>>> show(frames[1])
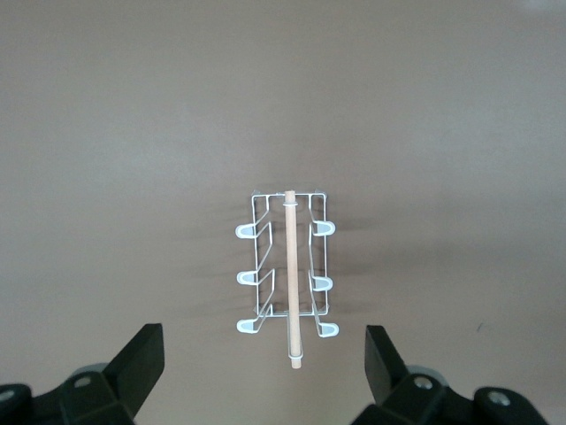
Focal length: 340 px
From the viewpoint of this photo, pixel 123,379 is 11.6 cm away.
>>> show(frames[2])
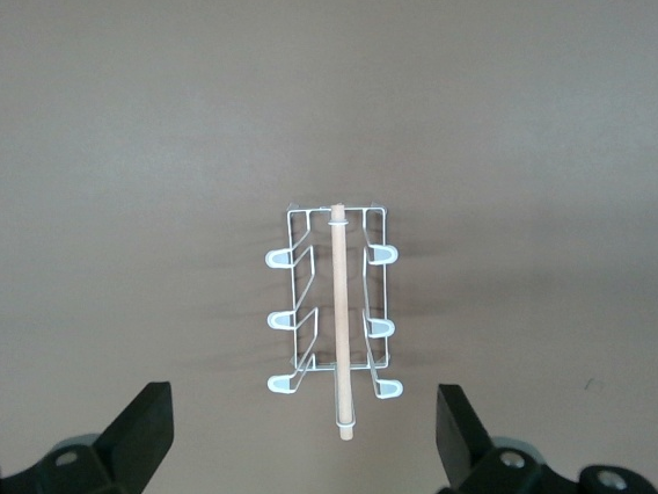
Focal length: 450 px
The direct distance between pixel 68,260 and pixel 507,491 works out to 67.6 cm.
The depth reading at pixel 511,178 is 61.0 cm.
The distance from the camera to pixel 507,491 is 9.5 cm.
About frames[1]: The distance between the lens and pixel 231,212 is 63.2 cm.
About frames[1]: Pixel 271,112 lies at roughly 61.1 cm from the camera.
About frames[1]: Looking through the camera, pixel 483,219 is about 63.0 cm away.
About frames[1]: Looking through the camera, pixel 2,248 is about 63.9 cm away.
